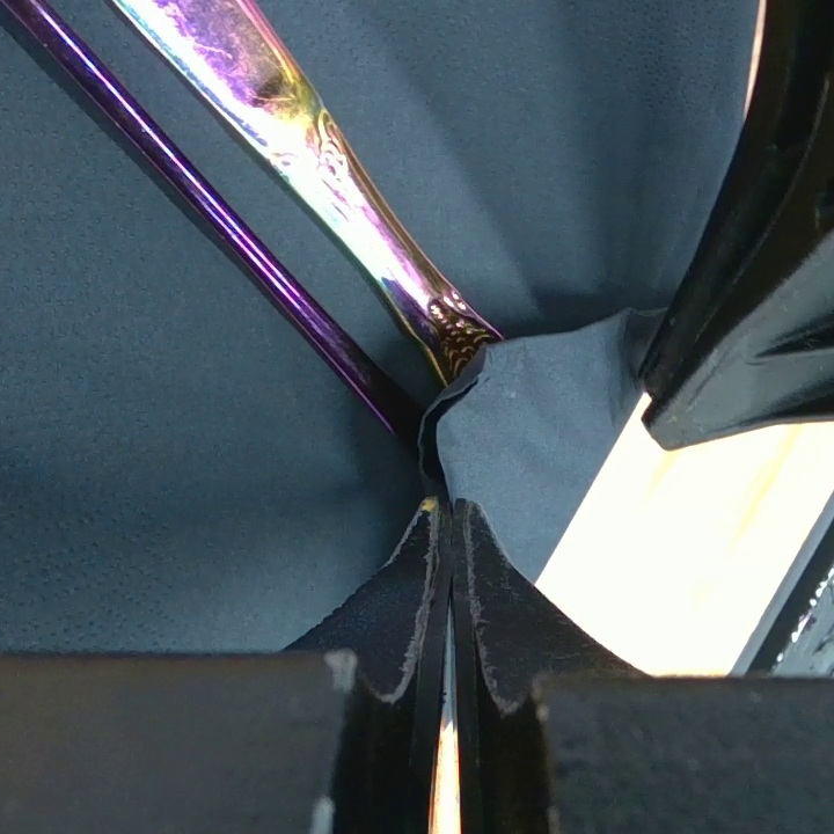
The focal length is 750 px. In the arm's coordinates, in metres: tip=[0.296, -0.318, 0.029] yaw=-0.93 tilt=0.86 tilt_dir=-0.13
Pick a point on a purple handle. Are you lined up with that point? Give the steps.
Purple handle: pixel (355, 366)
Spot straight below the gripper: (395, 490)
Error right in the image ≈ -0.010 m
Error up in the image ≈ 0.030 m
Image right, in the arm's axes = (cos(yaw), sin(yaw)) = (cos(-0.93), sin(-0.93)) = (0.598, -0.802)
Image up, in the arm's axes = (-sin(yaw), cos(yaw)) = (0.802, 0.598)
Move = error right × image right + error up × image up = -0.010 × (0.598, -0.802) + 0.030 × (0.802, 0.598) = (0.018, 0.026) m
New position = tip + move = (0.296, -0.318) + (0.018, 0.026) = (0.314, -0.292) m
Length of the move = √(0.018² + 0.026²) = 0.032 m
Lined up (within 0.02 m)? 0.032 ≥ 0.02, so no
